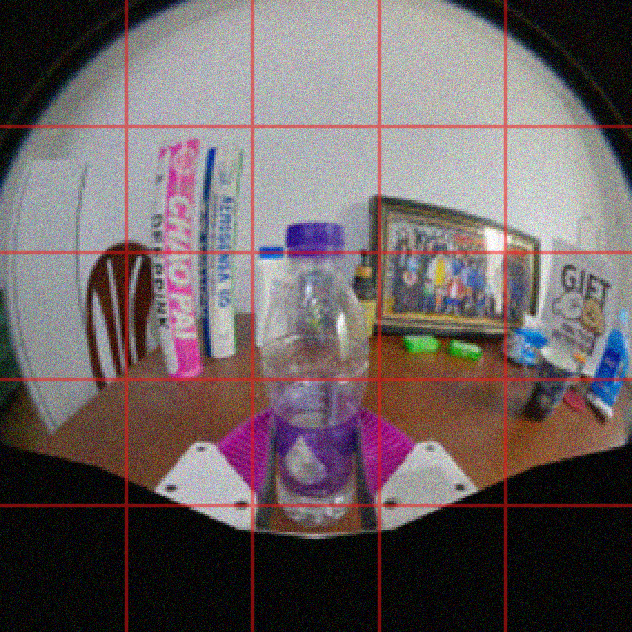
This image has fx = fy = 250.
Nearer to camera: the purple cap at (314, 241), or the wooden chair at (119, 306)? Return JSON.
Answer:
{"result": "purple cap"}
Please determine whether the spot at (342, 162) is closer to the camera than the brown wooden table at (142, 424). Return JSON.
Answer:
{"result": false}
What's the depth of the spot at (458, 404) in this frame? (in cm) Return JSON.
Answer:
{"result_cm": 32.9}
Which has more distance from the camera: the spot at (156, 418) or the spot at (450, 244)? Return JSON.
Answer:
{"result": "spot at (450, 244)"}
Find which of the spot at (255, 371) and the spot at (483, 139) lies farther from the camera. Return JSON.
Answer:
{"result": "spot at (483, 139)"}
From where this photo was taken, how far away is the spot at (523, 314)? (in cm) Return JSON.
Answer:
{"result_cm": 58.0}
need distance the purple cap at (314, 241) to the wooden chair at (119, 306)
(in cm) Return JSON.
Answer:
{"result_cm": 73.3}
